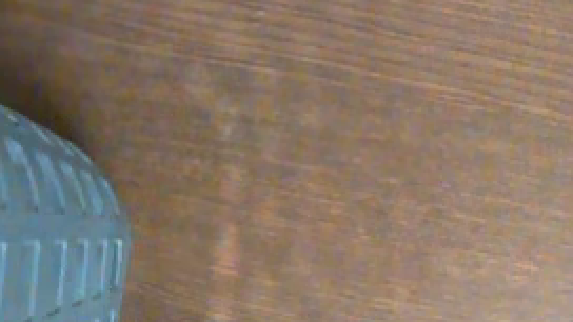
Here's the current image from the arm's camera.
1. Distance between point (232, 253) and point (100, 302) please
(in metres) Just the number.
0.069
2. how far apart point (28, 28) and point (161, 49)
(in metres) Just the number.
0.073
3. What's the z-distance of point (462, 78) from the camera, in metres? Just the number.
0.346
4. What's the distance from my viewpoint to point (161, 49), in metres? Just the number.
0.372
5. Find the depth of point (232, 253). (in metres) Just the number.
0.356
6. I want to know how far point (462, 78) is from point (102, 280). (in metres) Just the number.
0.199
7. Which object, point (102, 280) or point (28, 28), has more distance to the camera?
point (28, 28)
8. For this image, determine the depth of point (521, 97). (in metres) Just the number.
0.341
